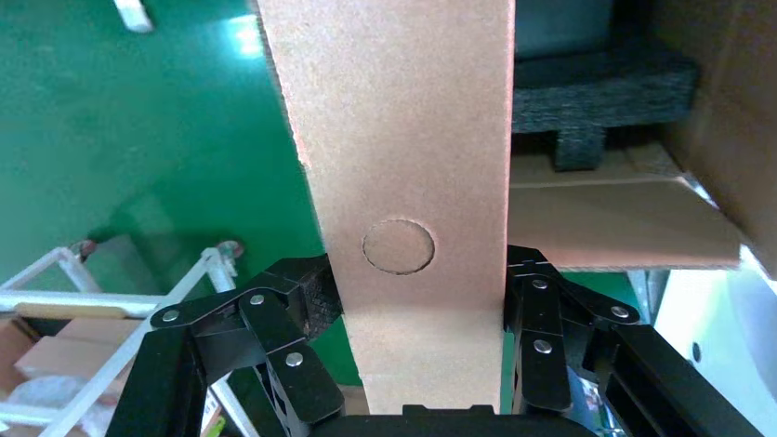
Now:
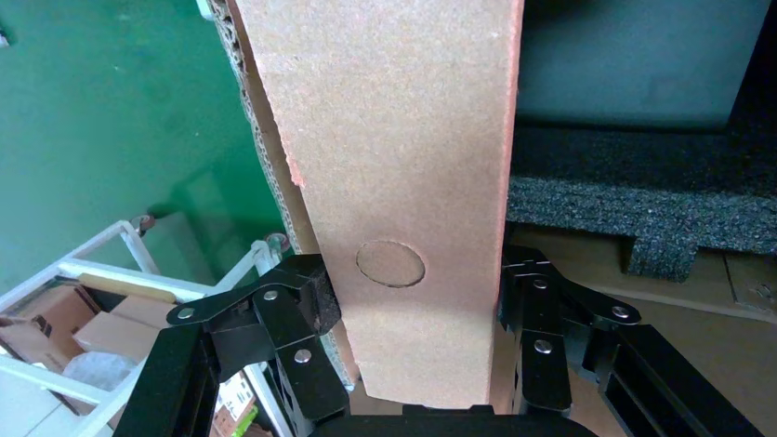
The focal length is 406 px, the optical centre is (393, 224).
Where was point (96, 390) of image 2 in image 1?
[46, 410]
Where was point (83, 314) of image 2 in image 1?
[22, 344]
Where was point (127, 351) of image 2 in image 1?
[78, 371]
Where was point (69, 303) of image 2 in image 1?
[5, 336]
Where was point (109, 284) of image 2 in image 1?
[50, 310]
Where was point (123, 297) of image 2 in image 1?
[67, 320]
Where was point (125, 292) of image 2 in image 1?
[69, 315]
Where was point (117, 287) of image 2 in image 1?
[60, 312]
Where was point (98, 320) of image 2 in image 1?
[43, 344]
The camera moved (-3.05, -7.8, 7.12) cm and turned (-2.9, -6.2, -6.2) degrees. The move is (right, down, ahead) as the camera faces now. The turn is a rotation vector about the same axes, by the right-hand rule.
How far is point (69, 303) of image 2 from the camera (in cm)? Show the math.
Match in image 1: (5, 336)
Lens distortion: small
Without the rotation = (5, 336) rotated by (2.9, 6.2, 6.2) degrees = (77, 269)
Parallax in y = 269 − 303 = -34 px
Pixels from centre = 269 − 224 = 45 px
Depth = (focal length × move down − pixels from centre × move ahead) ÷ parallax = (406 × (-7.8) − 45 × 7.12) ÷ (-34) = (-3166.8 − 320.4) ÷ (-34) = -3487.2 ÷ (-34) = 102.6 cm
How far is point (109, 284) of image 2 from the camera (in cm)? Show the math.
Match in image 1: (50, 310)
Lens distortion: small
Without the rotation = (50, 310) rotated by (2.9, 6.2, 6.2) degrees = (116, 251)
Parallax in y = 251 − 284 = -33 px
Pixels from centre = 251 − 224 = 27 px
Depth = (focal length × move down − pixels from centre × move ahead) ÷ parallax = (406 × (-7.8) − 27 × 7.12) ÷ (-33) = (-3166.8 − 192.24) ÷ (-33) = -3359.04 ÷ (-33) = 101.8 cm
